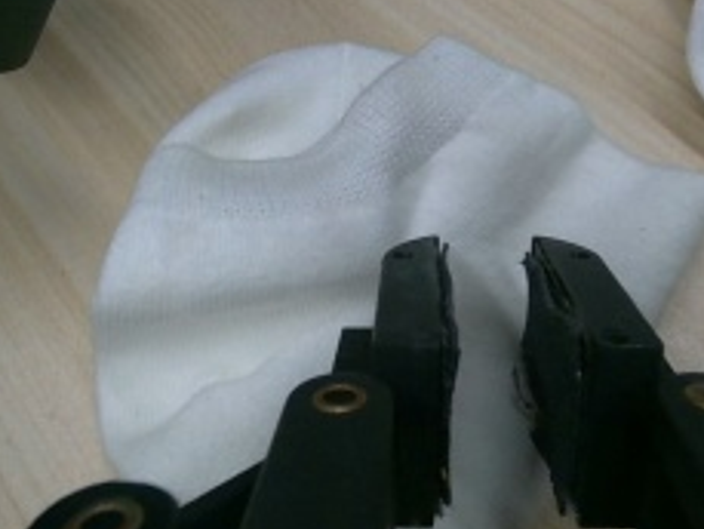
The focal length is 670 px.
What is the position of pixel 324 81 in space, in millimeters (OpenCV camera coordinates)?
(-5, -36, 133)

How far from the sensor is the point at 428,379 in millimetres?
70

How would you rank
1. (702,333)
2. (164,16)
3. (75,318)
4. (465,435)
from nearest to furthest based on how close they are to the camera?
(465,435) → (702,333) → (75,318) → (164,16)

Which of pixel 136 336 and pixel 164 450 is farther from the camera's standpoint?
pixel 136 336

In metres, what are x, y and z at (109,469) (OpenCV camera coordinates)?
(-0.040, 0.034, 0.118)

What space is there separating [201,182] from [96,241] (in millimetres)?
35

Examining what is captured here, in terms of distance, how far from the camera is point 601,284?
0.077 metres

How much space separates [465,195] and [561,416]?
3.5cm

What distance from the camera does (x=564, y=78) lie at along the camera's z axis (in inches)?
5.26

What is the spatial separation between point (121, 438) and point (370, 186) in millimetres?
53

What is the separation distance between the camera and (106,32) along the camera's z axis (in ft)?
0.518

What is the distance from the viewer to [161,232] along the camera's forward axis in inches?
4.40

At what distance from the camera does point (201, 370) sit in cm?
10.2

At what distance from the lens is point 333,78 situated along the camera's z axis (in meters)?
0.133

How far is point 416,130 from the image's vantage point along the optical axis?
10.7cm

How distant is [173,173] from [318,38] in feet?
0.174

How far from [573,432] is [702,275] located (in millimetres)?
59

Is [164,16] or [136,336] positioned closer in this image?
[136,336]

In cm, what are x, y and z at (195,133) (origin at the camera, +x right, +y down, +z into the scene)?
(-3.0, -2.5, 13.3)

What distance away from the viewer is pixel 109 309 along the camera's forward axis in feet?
0.367

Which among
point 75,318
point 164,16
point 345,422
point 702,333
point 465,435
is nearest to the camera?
point 345,422

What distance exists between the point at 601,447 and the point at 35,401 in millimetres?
99

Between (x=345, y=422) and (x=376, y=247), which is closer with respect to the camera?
(x=345, y=422)
